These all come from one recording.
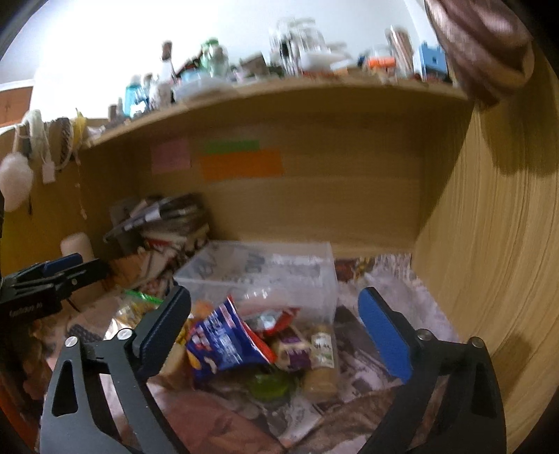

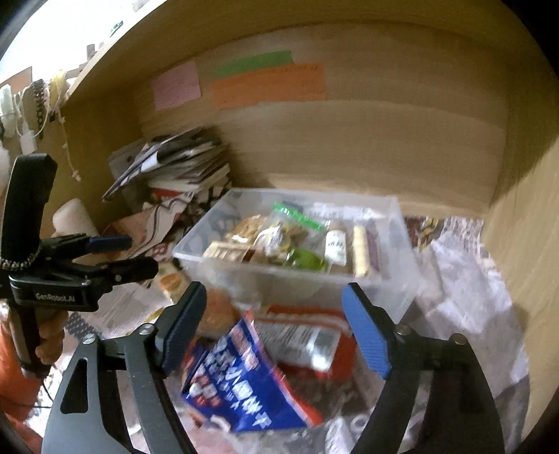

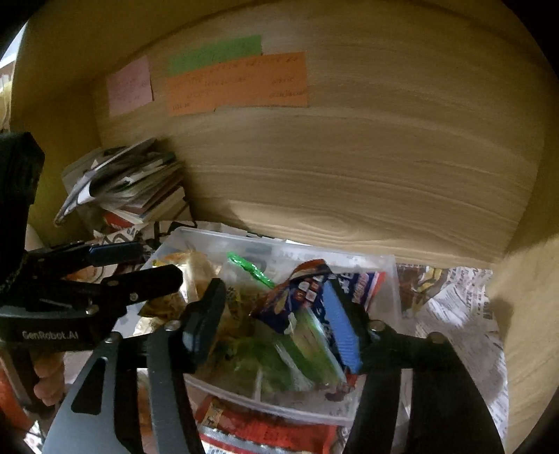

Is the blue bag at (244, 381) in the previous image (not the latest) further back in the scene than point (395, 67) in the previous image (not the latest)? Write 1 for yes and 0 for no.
0
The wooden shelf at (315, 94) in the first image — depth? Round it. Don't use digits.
twenty-four centimetres
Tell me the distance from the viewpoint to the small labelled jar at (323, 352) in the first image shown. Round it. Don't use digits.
twenty-one centimetres
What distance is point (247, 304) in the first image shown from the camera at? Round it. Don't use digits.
thirty-one centimetres
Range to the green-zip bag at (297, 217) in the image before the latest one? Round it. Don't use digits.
twenty-nine centimetres
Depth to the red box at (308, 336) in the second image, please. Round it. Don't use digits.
fifteen centimetres
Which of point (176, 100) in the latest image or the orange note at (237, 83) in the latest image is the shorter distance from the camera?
the orange note at (237, 83) in the latest image
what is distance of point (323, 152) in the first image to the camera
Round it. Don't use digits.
forty-two centimetres
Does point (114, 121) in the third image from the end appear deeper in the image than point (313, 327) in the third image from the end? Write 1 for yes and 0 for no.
1
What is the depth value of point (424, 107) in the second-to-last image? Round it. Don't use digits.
twenty-two centimetres
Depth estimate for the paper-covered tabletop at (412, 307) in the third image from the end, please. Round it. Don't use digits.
thirty centimetres
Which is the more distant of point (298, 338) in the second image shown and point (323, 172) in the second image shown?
point (323, 172) in the second image shown
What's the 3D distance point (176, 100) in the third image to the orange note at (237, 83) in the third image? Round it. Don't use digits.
ten centimetres
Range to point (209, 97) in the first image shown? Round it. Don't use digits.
twenty-three centimetres
